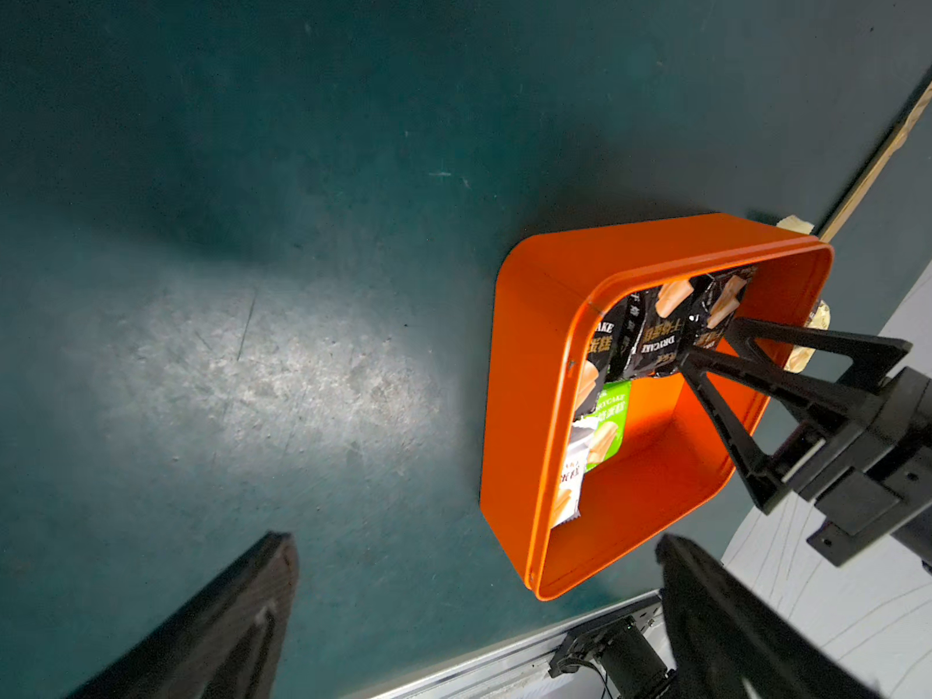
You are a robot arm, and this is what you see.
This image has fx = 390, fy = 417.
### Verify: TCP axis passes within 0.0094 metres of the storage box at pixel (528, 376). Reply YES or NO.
NO

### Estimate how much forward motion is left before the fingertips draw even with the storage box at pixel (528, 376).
about 3.2 inches

